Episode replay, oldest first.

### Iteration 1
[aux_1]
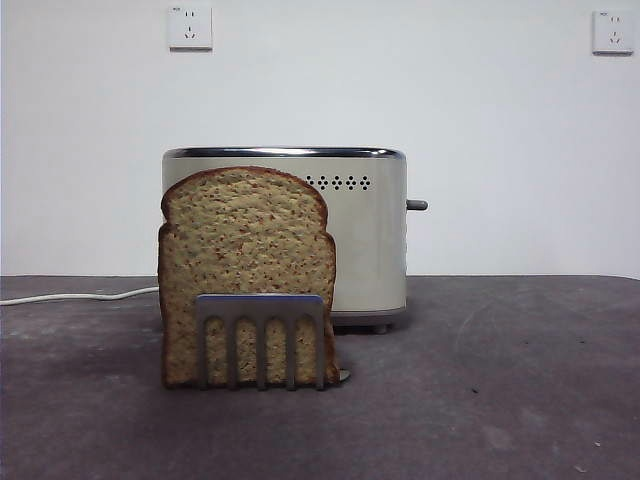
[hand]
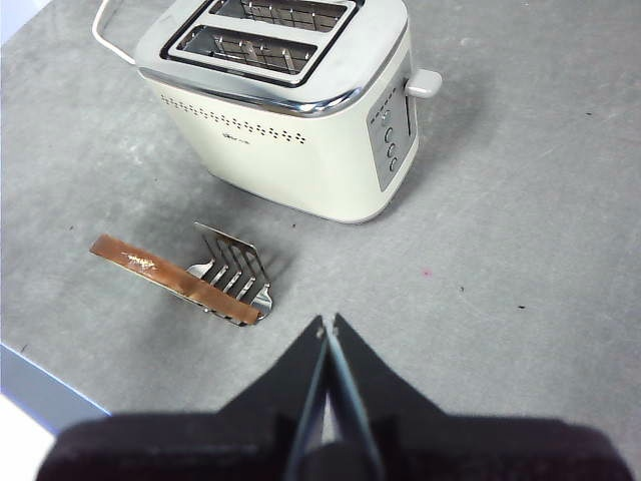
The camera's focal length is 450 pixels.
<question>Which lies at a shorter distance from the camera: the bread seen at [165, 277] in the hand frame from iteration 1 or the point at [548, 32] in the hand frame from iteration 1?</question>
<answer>the bread seen at [165, 277] in the hand frame from iteration 1</answer>

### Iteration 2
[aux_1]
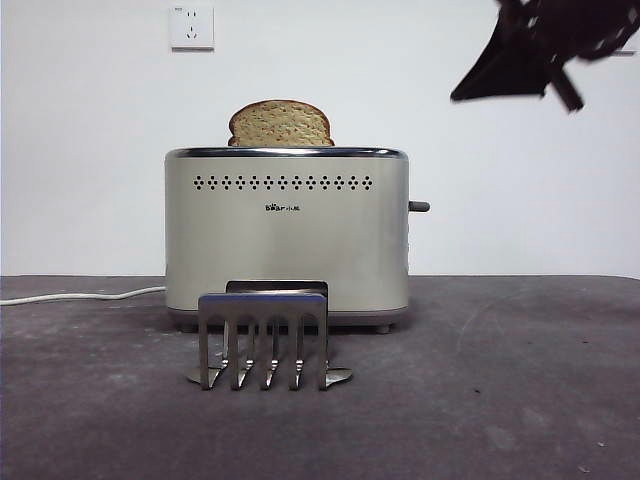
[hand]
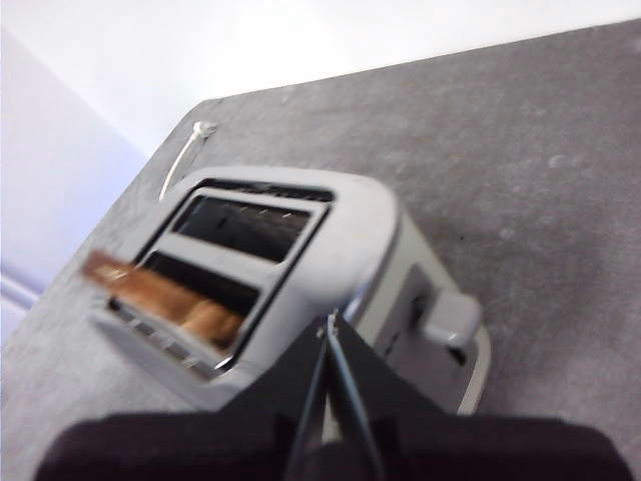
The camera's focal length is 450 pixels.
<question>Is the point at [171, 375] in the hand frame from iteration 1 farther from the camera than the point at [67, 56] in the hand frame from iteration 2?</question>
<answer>nope</answer>
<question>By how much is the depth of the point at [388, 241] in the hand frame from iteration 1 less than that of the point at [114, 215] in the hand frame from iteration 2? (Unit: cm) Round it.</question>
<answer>43 cm</answer>

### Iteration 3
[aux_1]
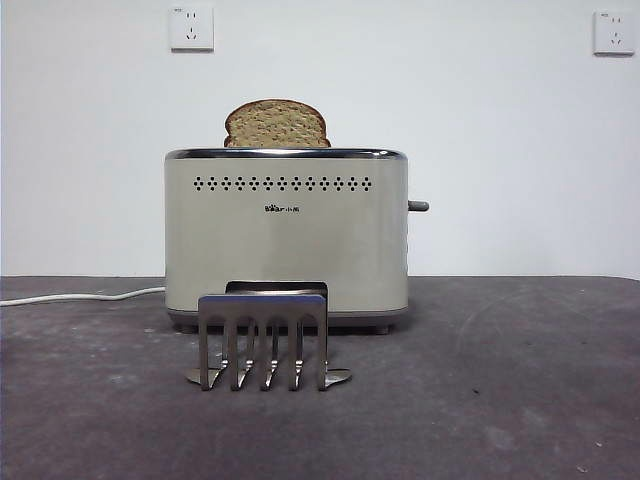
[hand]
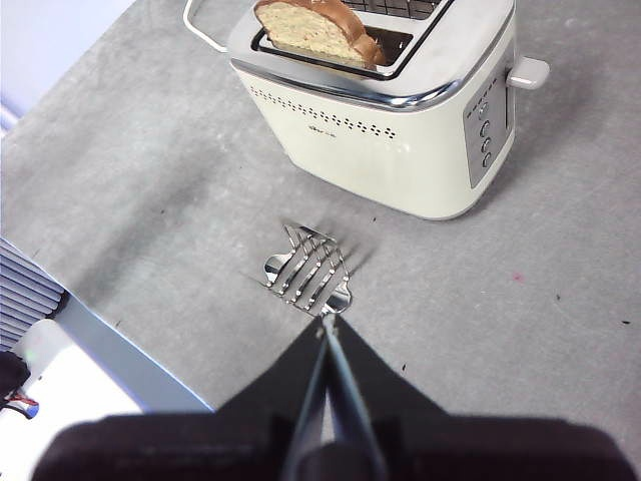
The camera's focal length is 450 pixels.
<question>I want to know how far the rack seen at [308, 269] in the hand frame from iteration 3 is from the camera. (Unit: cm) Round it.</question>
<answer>49 cm</answer>
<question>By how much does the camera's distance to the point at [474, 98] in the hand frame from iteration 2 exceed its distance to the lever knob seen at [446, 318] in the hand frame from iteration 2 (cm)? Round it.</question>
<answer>30 cm</answer>
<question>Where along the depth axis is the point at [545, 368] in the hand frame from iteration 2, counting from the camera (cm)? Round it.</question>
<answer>32 cm</answer>
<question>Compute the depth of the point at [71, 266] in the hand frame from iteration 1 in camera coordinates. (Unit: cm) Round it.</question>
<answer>55 cm</answer>
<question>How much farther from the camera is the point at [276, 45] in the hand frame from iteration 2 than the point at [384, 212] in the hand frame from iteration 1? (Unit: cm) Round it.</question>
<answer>27 cm</answer>
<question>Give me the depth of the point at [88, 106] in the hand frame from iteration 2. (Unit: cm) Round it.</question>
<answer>111 cm</answer>
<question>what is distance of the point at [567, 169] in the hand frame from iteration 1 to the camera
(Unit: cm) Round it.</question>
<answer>47 cm</answer>
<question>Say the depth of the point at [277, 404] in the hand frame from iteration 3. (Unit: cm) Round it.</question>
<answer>8 cm</answer>
